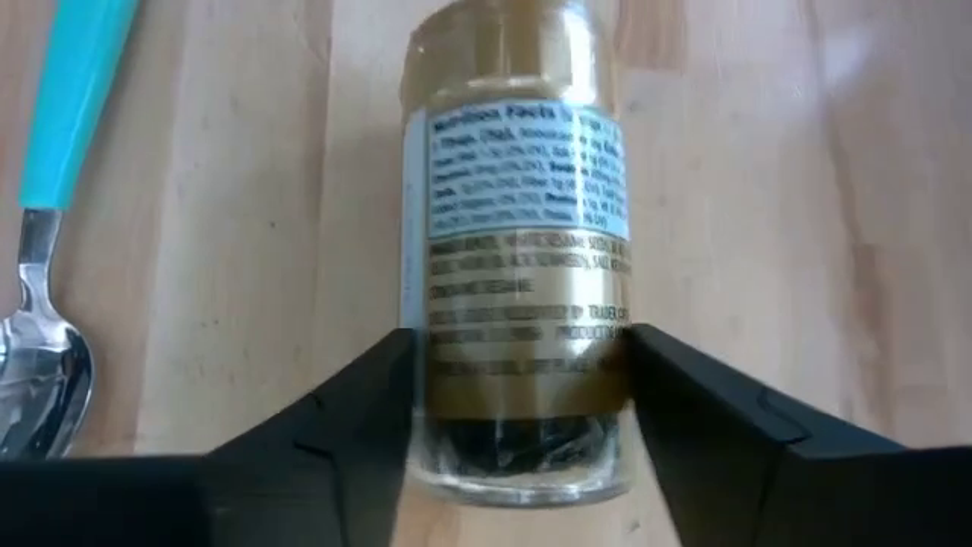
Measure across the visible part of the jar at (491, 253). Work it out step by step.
Real size ≈ 4.6 cm
Edge pixels: (404, 256), (628, 250)
Apparent size = √((628 − 404)² + (256 − 250)²) = 224 px
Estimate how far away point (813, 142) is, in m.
0.16
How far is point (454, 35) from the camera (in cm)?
10.1
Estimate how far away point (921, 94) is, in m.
0.17
